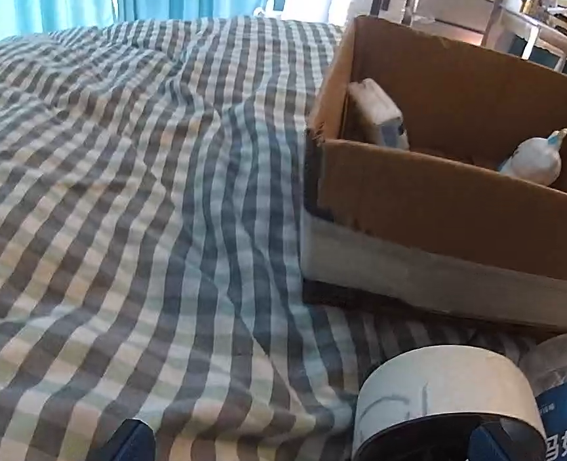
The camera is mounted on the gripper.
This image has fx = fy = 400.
**At what distance from the camera does the open cardboard box near (489, 218) appear?**
about 0.151 meters

**Can you see the white tape roll? Answer yes or no.**
yes

**is there a small white packet here
Answer yes or no.**
yes

**The point at (565, 231) and the checked bedspread near (64, 231): which is further from the camera?**
the checked bedspread near (64, 231)

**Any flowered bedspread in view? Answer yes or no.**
no

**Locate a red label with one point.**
I can't see the red label here.

